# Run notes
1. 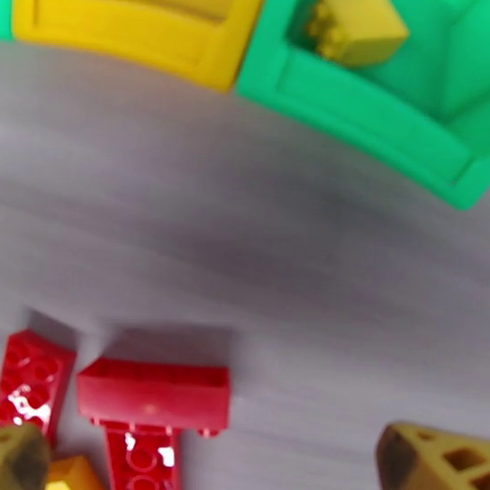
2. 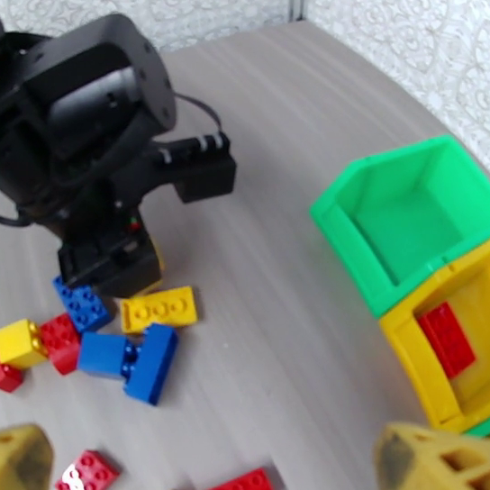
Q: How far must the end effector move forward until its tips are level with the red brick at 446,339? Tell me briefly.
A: Approximately 159 millimetres.
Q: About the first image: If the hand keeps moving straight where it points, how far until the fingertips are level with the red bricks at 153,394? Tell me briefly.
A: 45 millimetres from the fingertips.
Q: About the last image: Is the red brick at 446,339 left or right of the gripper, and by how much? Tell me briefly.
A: About 197 millimetres to the right.
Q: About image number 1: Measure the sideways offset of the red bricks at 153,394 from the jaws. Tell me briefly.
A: Roughly 27 millimetres to the left.
